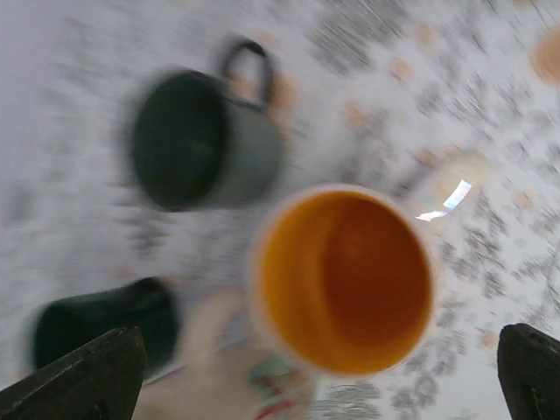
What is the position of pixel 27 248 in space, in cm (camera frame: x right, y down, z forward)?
(-27.5, 4.2, 43.5)

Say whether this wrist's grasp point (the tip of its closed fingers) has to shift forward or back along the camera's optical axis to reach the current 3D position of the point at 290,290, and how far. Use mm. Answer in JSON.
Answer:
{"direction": "forward", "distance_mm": 105}

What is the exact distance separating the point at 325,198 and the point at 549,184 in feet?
0.527

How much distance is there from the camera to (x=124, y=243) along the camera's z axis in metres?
0.377

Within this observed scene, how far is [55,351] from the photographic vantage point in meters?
0.320

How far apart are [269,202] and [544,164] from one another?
0.651 feet

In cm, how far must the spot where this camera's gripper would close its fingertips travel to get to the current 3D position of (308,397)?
20.4

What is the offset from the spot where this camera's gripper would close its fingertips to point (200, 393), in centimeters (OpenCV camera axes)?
(-4.9, 5.6, 9.5)

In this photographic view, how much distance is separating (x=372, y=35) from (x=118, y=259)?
1.000 feet

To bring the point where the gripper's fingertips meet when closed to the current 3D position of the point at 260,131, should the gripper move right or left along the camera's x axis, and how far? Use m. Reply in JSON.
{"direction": "left", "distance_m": 0.023}

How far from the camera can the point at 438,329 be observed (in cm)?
25.7

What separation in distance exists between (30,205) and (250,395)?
0.356 metres

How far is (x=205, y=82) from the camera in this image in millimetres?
234

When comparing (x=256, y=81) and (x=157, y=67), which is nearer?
(x=256, y=81)

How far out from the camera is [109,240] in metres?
0.385

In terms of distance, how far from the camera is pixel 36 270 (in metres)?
0.430

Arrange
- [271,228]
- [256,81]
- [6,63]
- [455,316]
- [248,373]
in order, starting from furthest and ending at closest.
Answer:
[6,63], [256,81], [455,316], [248,373], [271,228]

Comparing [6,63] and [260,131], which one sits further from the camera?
[6,63]

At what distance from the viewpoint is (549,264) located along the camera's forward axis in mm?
228

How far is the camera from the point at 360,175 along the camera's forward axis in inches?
11.02

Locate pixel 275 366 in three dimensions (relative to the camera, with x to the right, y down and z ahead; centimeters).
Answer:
(-0.3, 10.1, 24.6)

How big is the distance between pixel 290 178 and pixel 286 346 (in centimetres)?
15.6

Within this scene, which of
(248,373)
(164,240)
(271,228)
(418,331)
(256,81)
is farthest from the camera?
(164,240)

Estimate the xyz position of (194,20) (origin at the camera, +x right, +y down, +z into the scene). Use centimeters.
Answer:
(-7.5, -16.8, 34.2)

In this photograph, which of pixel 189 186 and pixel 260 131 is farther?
pixel 189 186

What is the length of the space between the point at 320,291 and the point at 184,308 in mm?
170

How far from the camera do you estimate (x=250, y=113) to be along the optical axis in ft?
0.824
